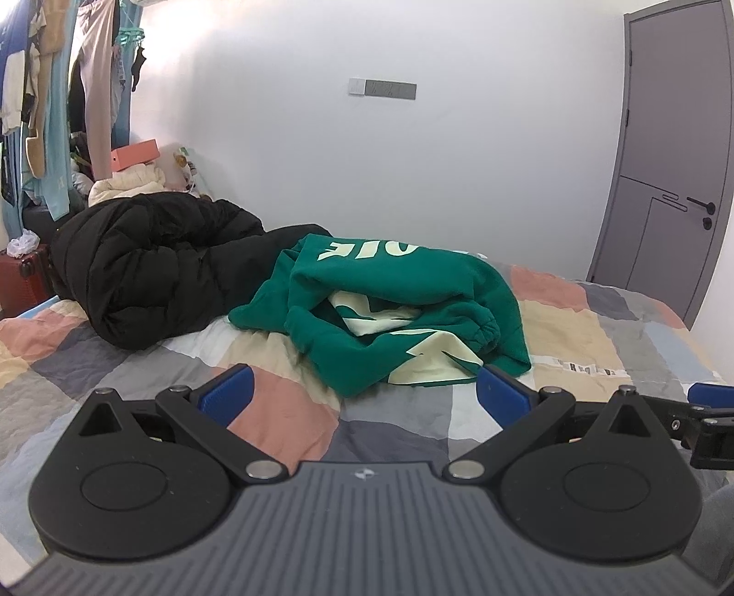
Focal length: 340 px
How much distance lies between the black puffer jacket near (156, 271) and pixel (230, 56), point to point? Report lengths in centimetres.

approximately 166.4 centimetres

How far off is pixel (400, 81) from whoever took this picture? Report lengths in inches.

approximately 61.1 inches

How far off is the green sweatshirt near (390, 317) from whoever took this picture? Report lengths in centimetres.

approximately 54.9 centimetres

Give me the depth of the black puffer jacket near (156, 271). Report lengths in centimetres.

approximately 51.7 centimetres

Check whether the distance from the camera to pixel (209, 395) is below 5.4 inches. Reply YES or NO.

YES

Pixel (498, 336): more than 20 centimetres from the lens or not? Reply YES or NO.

YES

